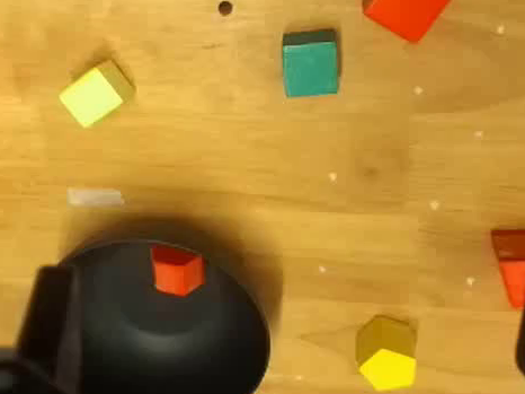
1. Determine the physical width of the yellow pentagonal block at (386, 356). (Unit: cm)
4.3 cm
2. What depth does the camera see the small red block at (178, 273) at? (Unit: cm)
57.8 cm
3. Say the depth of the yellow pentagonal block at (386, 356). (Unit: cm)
59.3 cm
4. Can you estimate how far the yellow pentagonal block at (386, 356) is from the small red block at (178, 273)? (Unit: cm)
16.2 cm
